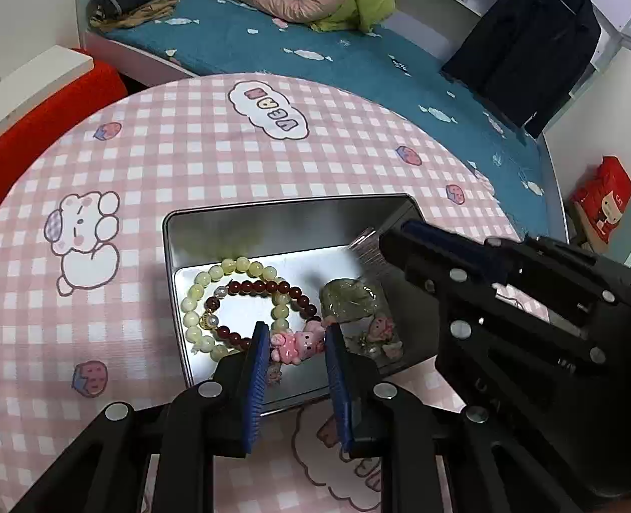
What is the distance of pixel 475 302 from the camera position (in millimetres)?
93

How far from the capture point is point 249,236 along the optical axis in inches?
6.57

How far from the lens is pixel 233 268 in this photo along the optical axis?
18.4cm

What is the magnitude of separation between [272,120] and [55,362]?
26.2cm

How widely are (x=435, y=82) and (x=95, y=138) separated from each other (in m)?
1.330

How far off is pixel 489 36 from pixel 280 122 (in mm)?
1326

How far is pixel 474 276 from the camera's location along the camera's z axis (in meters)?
0.108

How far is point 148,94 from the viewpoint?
0.767ft

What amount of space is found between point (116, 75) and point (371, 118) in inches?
38.28

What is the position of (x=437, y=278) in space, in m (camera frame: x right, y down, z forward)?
(0.047, 0.009, 0.112)

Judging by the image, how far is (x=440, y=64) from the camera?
50.73 inches

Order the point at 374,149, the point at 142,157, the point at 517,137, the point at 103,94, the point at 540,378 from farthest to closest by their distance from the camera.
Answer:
the point at 517,137
the point at 103,94
the point at 374,149
the point at 142,157
the point at 540,378

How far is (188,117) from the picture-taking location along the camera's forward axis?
0.236 meters

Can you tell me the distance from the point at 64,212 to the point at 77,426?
0.146 metres

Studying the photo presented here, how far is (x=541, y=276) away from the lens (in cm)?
10.8

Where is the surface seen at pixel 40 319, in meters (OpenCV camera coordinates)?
(-0.171, 0.040, 0.132)

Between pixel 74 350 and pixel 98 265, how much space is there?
0.057m

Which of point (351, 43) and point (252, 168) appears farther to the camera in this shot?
point (351, 43)

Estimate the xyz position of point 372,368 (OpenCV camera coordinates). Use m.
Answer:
(0.019, 0.036, 0.094)

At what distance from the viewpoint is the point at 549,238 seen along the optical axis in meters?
0.120

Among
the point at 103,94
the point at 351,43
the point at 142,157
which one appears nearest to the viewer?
the point at 142,157

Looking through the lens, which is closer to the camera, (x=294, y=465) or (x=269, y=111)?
(x=294, y=465)

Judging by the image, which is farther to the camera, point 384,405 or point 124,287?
point 124,287
